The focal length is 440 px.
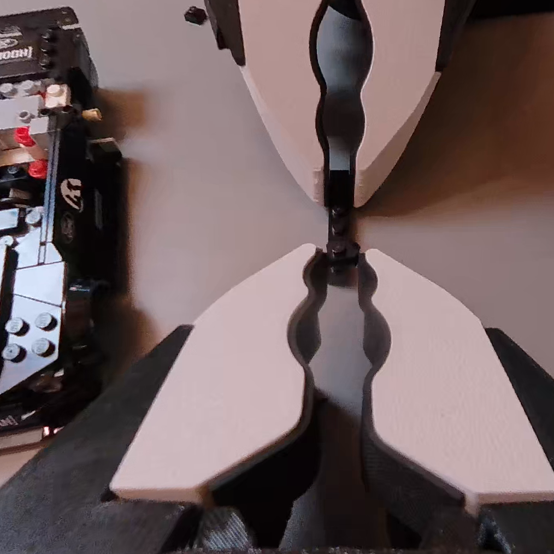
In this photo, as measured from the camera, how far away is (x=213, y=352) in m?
0.090

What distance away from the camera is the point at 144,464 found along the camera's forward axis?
2.74 inches

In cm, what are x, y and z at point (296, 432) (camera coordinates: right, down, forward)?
(0.4, 2.5, 7.1)

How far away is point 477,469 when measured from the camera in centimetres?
6.1

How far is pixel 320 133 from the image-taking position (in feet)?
0.511

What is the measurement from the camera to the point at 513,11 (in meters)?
0.210

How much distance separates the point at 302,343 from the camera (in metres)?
0.100

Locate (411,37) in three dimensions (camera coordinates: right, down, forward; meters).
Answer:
(0.044, -0.075, 0.134)

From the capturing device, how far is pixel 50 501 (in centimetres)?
6.6

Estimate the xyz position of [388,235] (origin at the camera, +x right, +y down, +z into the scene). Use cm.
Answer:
(4.7, -1.6, 17.0)

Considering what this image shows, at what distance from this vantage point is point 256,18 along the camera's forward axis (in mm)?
139

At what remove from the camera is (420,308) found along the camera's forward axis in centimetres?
9.6
